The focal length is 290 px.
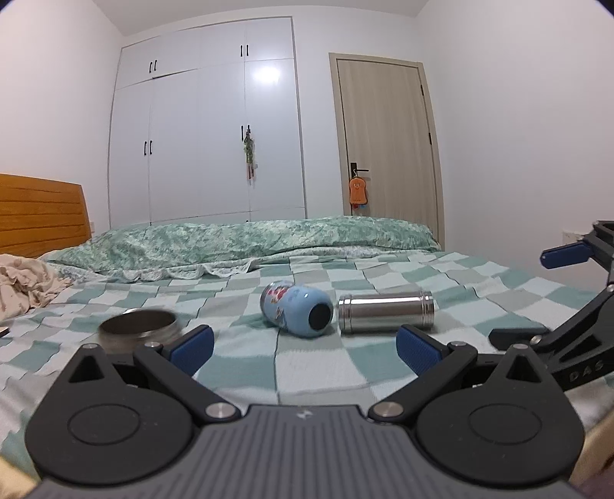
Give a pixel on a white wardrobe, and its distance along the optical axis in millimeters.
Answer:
(207,127), 2093 millimeters

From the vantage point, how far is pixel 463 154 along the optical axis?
1.969 m

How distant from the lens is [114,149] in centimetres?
203.2

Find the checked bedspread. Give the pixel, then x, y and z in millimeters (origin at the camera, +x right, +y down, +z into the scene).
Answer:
(326, 369), at (27, 140, 334)

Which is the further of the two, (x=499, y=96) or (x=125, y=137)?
(x=125, y=137)

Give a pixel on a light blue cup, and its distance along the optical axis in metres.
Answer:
(297,313), 0.430 metres

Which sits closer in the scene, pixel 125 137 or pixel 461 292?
pixel 461 292

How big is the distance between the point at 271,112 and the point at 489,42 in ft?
5.973

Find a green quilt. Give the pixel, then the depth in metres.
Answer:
(246, 238), 1.107 metres

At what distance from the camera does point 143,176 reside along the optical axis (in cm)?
209.0

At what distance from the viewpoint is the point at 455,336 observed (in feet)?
1.216

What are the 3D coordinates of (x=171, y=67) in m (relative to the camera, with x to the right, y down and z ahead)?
(-1.203, -1.697, 1.984)

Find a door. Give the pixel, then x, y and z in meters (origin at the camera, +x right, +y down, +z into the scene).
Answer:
(388, 138), at (0.712, -0.990, 2.237)

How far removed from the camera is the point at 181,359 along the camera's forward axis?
10.8 centimetres

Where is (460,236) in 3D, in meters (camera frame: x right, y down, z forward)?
(1.309, -0.155, 2.163)

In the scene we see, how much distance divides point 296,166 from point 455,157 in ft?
4.415

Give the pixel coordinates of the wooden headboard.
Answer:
(38, 215)

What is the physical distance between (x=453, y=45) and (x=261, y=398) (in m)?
2.698

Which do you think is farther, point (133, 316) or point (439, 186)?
point (439, 186)

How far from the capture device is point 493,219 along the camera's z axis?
173.4cm

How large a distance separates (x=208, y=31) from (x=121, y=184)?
5.351 ft

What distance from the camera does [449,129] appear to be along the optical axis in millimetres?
2077

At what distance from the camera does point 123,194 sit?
208.9cm
